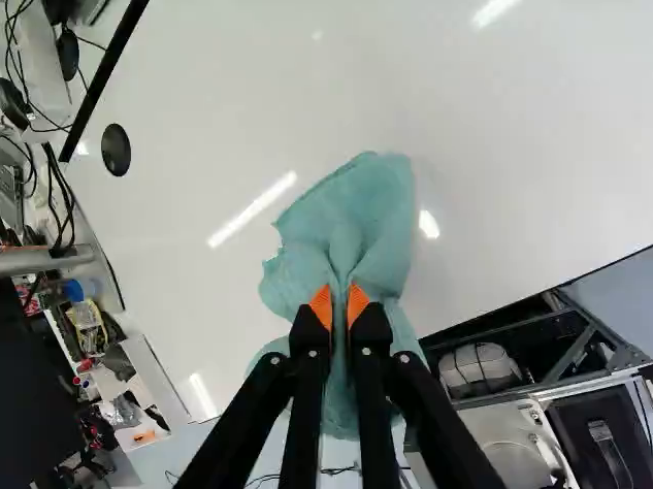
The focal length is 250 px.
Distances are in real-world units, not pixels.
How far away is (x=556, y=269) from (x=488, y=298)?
0.060m

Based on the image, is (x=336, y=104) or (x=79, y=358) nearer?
(x=336, y=104)

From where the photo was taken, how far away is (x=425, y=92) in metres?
0.231

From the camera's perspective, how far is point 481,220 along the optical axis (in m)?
0.226

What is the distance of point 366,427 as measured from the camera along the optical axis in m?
0.090

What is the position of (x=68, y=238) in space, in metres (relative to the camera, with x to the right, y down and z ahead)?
(-0.599, -0.012, 0.589)

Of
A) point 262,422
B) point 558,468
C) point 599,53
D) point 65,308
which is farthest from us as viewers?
point 65,308

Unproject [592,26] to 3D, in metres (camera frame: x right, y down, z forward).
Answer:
(0.205, -0.169, 0.175)

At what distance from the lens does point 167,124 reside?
380 mm

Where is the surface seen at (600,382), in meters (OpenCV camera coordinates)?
(0.452, 0.227, 0.365)

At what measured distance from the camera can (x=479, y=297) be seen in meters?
0.236

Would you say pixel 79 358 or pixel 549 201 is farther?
pixel 79 358

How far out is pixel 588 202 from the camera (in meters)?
0.192

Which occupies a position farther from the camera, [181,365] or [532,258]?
[181,365]

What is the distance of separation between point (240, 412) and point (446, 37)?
311 millimetres

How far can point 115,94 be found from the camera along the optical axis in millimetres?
423

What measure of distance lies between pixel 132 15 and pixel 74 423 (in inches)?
30.06

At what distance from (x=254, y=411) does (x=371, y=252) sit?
125 mm

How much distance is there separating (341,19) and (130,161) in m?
0.398

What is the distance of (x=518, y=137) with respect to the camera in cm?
20.6

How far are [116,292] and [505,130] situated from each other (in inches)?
30.95

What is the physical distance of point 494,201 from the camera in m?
0.220

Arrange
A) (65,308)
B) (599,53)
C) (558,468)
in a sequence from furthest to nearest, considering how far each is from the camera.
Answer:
(65,308), (558,468), (599,53)
